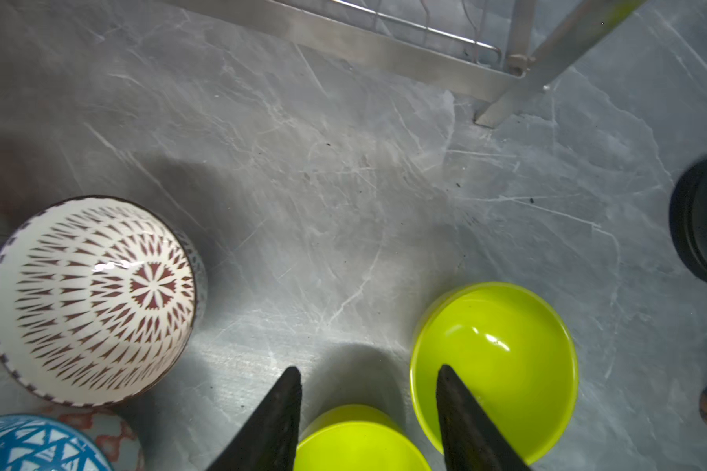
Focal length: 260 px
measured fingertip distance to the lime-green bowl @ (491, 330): 16.4 centimeters
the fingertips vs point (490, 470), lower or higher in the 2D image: higher
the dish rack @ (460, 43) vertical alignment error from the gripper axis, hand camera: up by 12.3 centimeters
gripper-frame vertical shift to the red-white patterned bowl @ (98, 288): down by 3.5 centimeters
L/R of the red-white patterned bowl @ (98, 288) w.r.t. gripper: left
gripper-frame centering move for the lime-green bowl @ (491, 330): right by 10.1 centimeters / down by 8.1 centimeters
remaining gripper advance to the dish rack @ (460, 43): 22.6 centimeters
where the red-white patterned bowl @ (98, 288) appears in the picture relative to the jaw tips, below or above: above
